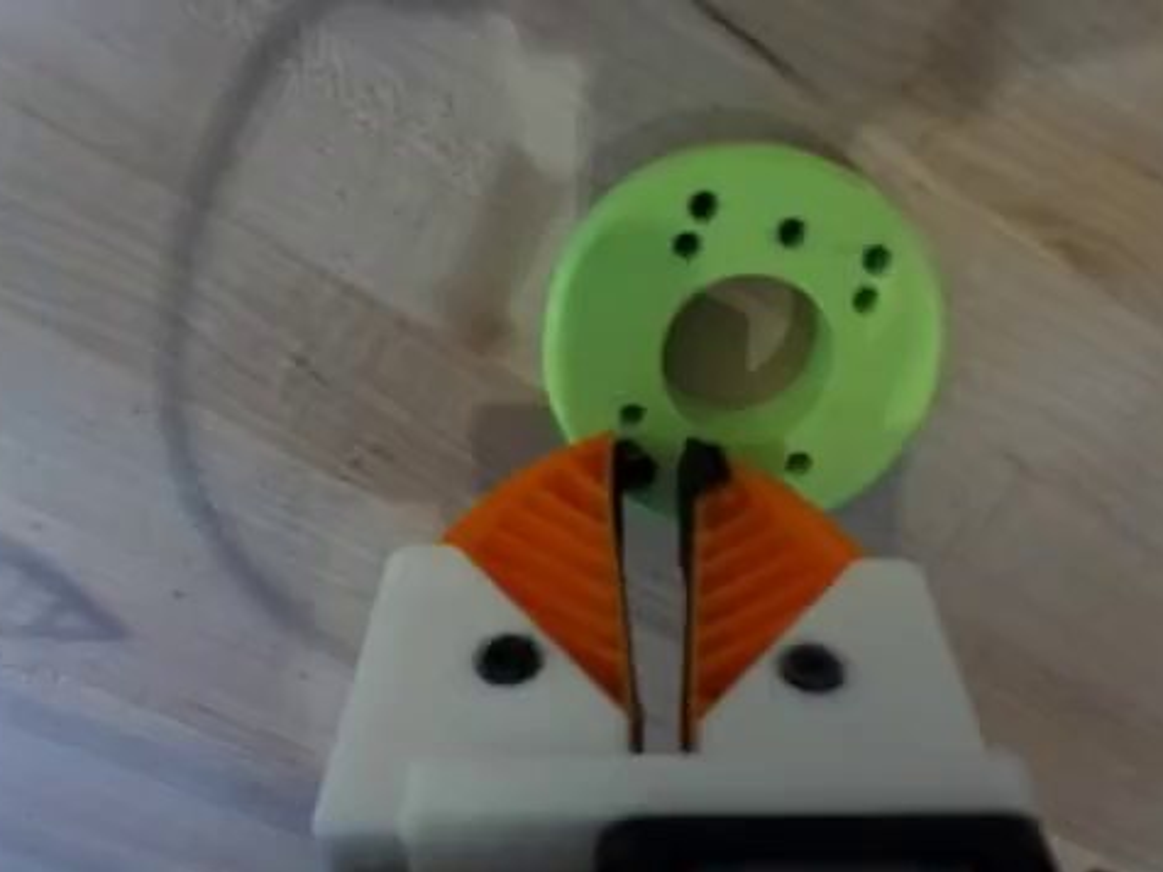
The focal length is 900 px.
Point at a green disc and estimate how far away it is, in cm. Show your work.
Pixel: (729, 211)
Edges: (546, 326), (941, 326)
Size in pixels = 941 - 546 = 395 px
Actual size ~ 9.3 cm
Depth = focal length * actual size / size in pixels = 900 * 9.3 / 395 = 21.2 cm
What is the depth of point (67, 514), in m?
0.218
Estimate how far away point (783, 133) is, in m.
0.194
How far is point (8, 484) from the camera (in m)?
0.214
